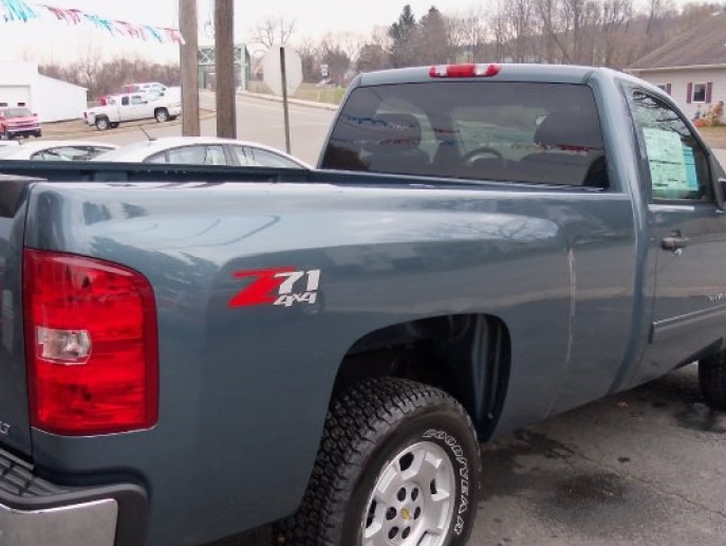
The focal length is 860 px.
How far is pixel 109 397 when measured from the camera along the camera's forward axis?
2.03 meters

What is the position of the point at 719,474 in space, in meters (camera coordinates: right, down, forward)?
(1.81, 1.03, 4.41)

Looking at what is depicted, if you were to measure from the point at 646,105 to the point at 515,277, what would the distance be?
1665 millimetres

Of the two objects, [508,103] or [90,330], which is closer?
[90,330]

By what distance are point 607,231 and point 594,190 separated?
0.27 metres

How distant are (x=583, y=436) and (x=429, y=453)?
2.27 meters

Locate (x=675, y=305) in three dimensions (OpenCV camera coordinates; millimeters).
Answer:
(1483, 157, 4157)

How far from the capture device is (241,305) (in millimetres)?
2201

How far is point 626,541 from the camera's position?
3660 millimetres

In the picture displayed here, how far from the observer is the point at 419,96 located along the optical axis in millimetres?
4525

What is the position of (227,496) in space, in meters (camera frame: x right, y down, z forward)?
(-0.37, 0.61, 2.30)

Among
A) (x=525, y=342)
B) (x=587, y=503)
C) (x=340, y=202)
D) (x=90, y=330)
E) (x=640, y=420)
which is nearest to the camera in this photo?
(x=90, y=330)

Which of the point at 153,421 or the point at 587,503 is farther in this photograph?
the point at 587,503

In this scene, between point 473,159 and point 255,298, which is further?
point 473,159

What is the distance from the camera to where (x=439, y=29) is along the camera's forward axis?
248 feet

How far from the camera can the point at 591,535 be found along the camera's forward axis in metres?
3.70

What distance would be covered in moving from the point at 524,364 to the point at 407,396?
68cm

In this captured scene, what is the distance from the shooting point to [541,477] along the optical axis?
4.32 m

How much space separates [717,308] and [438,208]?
2393mm

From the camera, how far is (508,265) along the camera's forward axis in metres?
3.07

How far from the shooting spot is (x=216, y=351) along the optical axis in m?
2.16

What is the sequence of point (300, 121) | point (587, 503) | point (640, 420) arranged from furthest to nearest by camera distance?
point (300, 121)
point (640, 420)
point (587, 503)

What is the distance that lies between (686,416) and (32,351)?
435 cm
